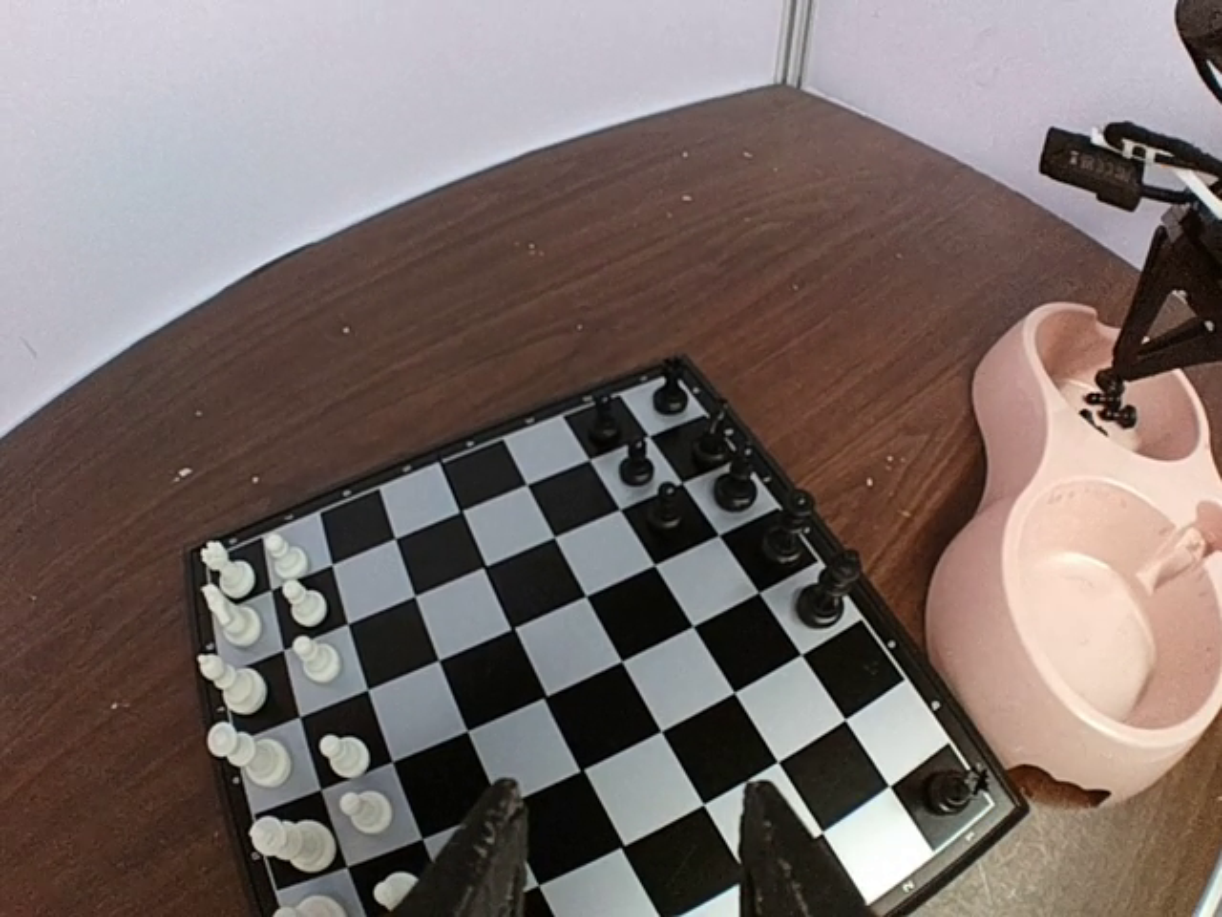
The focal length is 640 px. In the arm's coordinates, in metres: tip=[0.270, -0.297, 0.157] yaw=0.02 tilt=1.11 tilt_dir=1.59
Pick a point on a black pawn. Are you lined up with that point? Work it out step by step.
Black pawn: pixel (736, 491)
Where the gripper would land if lowered straight down: (635, 870)
Error right in the picture ≈ 0.042 m
Error up in the picture ≈ 0.154 m
Picture right, in the arm's axes = (cos(yaw), sin(yaw)) = (cos(0.02), sin(0.02)) = (1.000, 0.020)
Picture up, in the arm's axes = (-sin(yaw), cos(yaw)) = (-0.020, 1.000)
Move = error right * picture right + error up * picture up = 0.042 * (1.000, 0.020) + 0.154 * (-0.020, 1.000) = (0.039, 0.155) m
Goal = tip + move = (0.270, -0.297) + (0.039, 0.155) = (0.309, -0.142) m
Distance to move = sqrt(0.039^2 + 0.155^2) = 0.160 m
Lined up (within 0.02 m)? 0.160 >= 0.02, so no
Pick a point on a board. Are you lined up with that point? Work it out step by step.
Board: pixel (569, 650)
Where the gripper would land if lowered straight down: (635, 870)
Error right in the picture ≈ -0.026 m
Error up in the picture ≈ 0.085 m
Picture right, in the arm's axes = (cos(yaw), sin(yaw)) = (cos(0.02), sin(0.02)) = (1.000, 0.020)
Picture up, in the arm's axes = (-sin(yaw), cos(yaw)) = (-0.020, 1.000)
Move = error right * picture right + error up * picture up = -0.026 * (1.000, 0.020) + 0.085 * (-0.020, 1.000) = (-0.028, 0.084) m
Goal = tip + move = (0.270, -0.297) + (-0.028, 0.084) = (0.242, -0.213) m
Distance to move = sqrt((-0.028)^2 + 0.084^2) = 0.089 m
Lined up (within 0.02 m)? 0.089 >= 0.02, so no
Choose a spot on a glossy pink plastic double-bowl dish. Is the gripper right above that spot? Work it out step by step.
Glossy pink plastic double-bowl dish: pixel (1075, 612)
Where the gripper would land if lowered straight down: (635, 870)
Error right in the picture ≈ 0.212 m
Error up in the picture ≈ 0.096 m
Picture right, in the arm's axes = (cos(yaw), sin(yaw)) = (cos(0.02), sin(0.02)) = (1.000, 0.020)
Picture up, in the arm's axes = (-sin(yaw), cos(yaw)) = (-0.020, 1.000)
Move = error right * picture right + error up * picture up = 0.212 * (1.000, 0.020) + 0.096 * (-0.020, 1.000) = (0.210, 0.100) m
Goal = tip + move = (0.270, -0.297) + (0.210, 0.100) = (0.480, -0.197) m
Distance to move = sqrt(0.210^2 + 0.100^2) = 0.233 m
Lined up (within 0.02 m)? 0.233 >= 0.02, so no
